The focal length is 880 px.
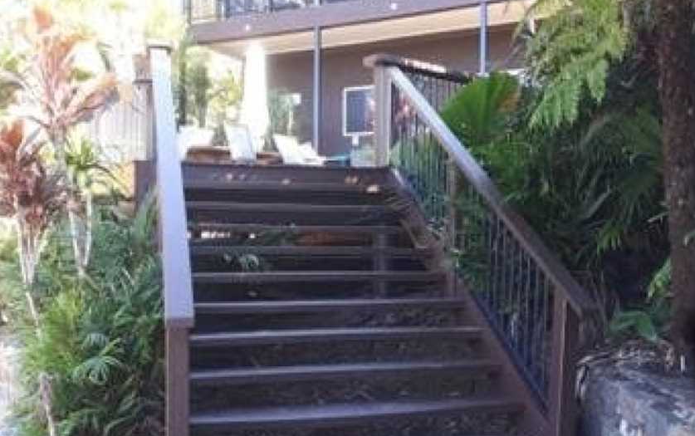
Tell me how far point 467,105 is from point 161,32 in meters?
10.1

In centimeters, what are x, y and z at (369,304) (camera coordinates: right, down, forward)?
(14, 55, 567)

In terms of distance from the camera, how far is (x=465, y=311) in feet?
19.0

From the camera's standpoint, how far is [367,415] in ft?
15.7

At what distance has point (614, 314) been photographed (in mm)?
5146

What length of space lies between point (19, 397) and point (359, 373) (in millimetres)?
2150

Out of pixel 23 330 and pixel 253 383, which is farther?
pixel 23 330

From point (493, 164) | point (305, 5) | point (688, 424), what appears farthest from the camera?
point (305, 5)

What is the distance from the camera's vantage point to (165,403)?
4525 millimetres

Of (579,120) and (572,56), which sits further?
(579,120)

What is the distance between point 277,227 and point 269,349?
1249 mm

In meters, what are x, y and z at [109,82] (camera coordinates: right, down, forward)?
(-1.51, -0.86, 5.60)

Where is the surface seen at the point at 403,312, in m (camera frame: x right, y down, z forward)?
(0.38, 0.64, 5.99)

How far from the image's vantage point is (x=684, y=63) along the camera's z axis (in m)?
4.06

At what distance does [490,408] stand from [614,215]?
4.46ft

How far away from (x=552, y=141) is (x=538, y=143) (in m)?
0.10

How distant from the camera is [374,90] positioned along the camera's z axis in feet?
25.6

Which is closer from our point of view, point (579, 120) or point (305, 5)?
point (579, 120)

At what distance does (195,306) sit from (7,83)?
302 cm

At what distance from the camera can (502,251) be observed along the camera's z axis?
5511mm

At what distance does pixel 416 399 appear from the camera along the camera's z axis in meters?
5.13

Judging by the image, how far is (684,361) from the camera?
433 cm

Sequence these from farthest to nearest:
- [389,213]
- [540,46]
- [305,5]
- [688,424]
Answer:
[305,5] → [389,213] → [540,46] → [688,424]
